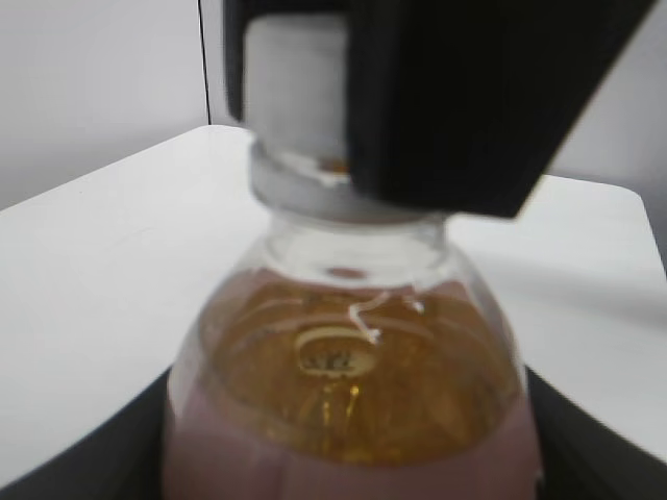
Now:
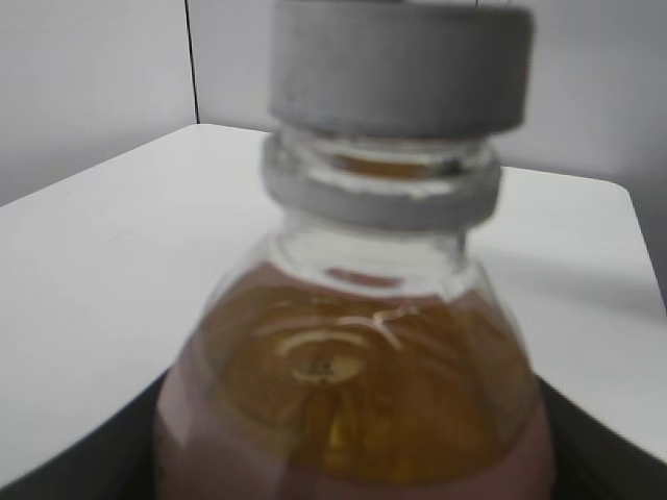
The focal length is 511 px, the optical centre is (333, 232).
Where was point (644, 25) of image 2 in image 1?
[660, 31]
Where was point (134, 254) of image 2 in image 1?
[143, 255]
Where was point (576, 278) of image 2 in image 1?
[588, 287]
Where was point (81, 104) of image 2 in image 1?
[93, 104]
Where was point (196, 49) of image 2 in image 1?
[208, 50]
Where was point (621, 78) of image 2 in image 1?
[636, 84]
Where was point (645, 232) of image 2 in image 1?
[658, 240]
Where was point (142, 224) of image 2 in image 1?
[151, 225]
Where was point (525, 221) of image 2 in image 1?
[536, 227]
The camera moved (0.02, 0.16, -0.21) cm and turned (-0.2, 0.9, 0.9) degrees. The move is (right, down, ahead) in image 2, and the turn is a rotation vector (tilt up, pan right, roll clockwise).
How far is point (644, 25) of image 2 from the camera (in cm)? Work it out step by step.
In image 1: (660, 31)
Lens distortion: small
Corrected for the turn = (660, 31) rotated by (0.2, -0.9, -0.9) degrees = (646, 26)
Disparity in x = 646 − 644 = 2 px, too small to triangulate
Estimated depth ≈ 52.5 cm
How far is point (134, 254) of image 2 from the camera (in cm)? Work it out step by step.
In image 1: (143, 255)
Lens distortion: small
Corrected for the turn = (143, 255) rotated by (0.2, -0.9, -0.9) degrees = (134, 256)
Disparity in y = 256 − 254 = 2 px, too small to triangulate
Estimated depth ≈ 40.2 cm
